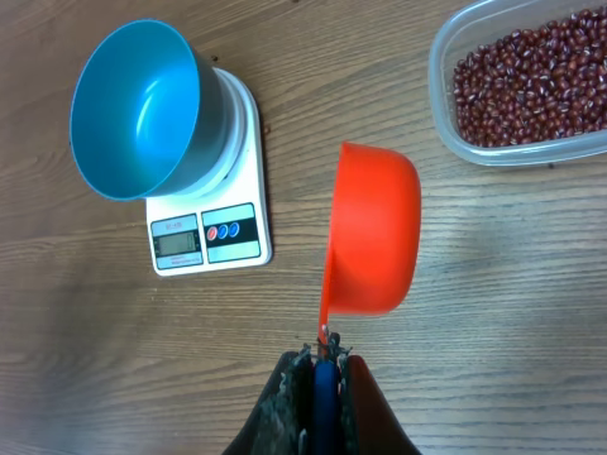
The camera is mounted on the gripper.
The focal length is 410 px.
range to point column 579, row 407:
29cm.
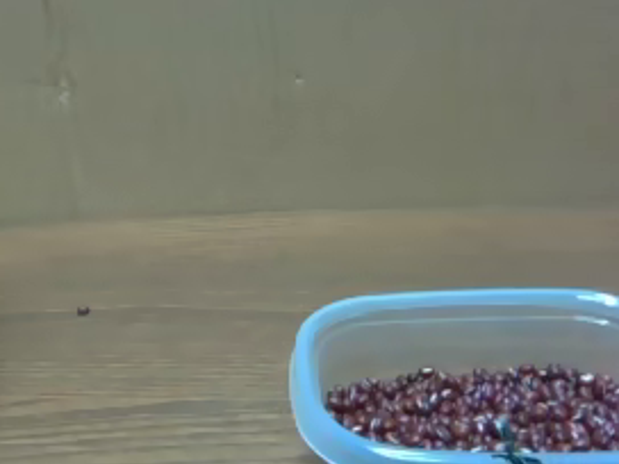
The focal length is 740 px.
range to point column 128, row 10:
56cm.
